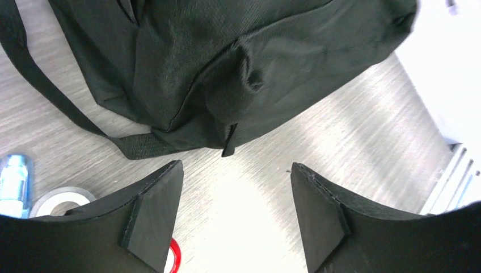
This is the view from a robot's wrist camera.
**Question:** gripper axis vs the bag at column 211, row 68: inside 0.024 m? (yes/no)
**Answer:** No.

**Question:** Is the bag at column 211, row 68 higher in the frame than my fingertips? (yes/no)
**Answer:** Yes.

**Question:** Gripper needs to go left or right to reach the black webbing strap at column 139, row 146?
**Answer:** left

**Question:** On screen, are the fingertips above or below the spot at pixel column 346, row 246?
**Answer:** Above.

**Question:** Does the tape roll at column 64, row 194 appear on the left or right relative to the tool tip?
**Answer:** left

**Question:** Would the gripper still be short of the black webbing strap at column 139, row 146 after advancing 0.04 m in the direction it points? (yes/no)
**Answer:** Yes.

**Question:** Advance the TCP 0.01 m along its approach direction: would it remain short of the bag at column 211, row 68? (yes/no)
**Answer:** Yes.

